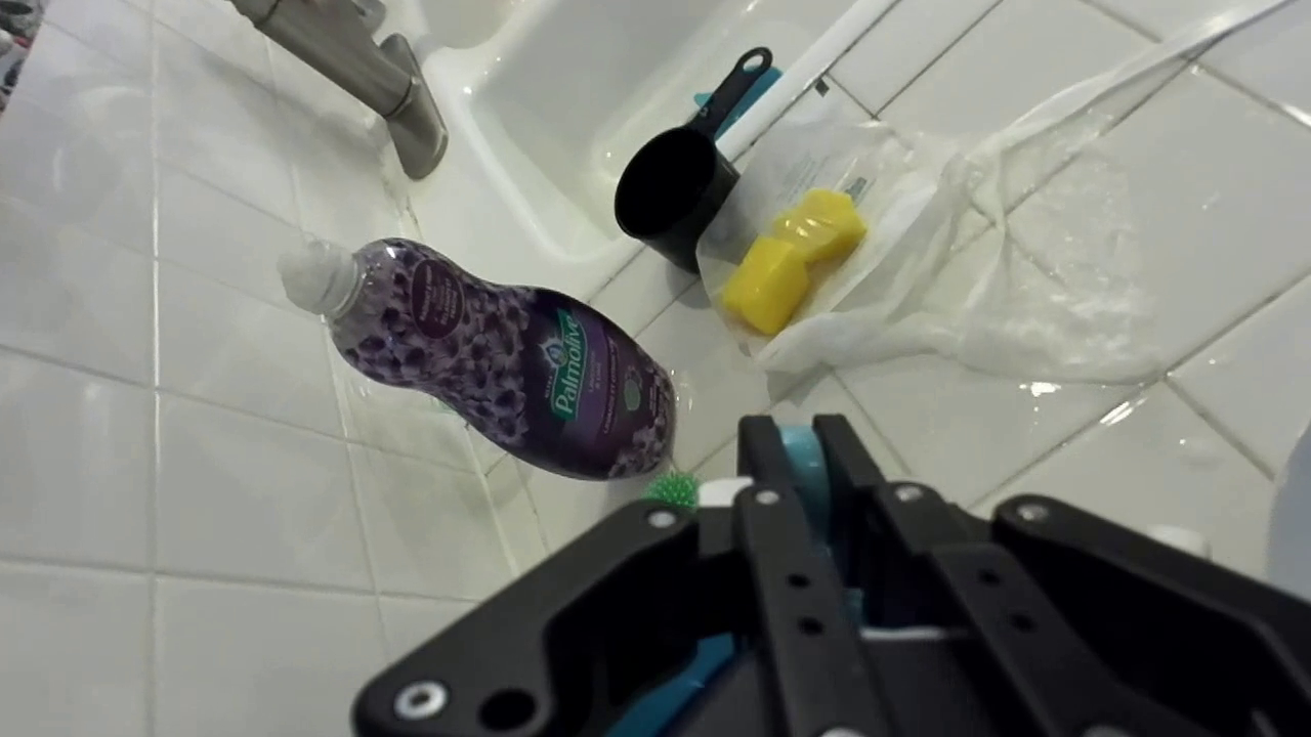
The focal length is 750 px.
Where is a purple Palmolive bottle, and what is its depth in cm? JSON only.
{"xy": [534, 370], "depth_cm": 38.2}
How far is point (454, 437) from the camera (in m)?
0.57
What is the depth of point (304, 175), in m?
0.67
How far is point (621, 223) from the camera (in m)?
0.46
